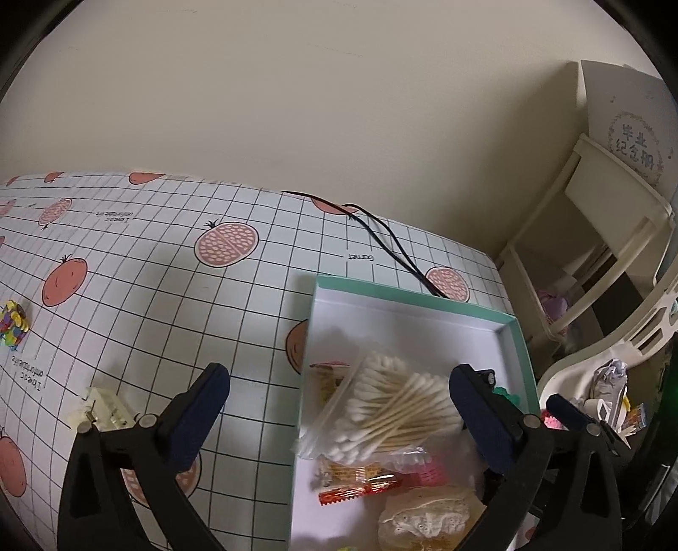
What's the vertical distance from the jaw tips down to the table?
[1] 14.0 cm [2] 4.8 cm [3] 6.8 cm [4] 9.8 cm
3
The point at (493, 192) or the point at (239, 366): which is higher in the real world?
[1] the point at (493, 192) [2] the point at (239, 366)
1
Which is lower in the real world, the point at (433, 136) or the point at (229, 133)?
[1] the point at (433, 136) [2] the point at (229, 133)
2
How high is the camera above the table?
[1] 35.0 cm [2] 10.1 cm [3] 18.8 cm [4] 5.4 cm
3
